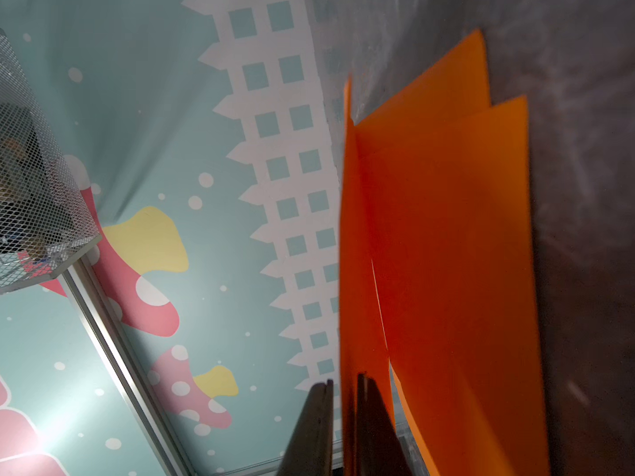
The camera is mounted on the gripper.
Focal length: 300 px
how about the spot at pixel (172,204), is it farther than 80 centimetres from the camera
No.
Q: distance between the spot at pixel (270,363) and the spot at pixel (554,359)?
56.9 centimetres.
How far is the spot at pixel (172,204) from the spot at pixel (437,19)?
46.9 centimetres.
